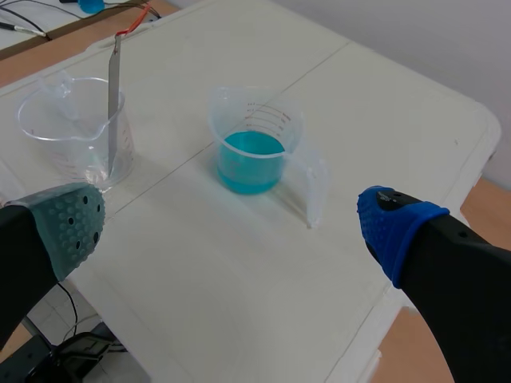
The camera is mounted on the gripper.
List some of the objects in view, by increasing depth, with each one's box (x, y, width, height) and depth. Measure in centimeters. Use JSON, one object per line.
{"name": "empty clear plastic beaker", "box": [17, 72, 117, 118], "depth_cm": 32.6}
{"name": "measuring cup with blue liquid", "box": [209, 87, 119, 140], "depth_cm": 36.4}

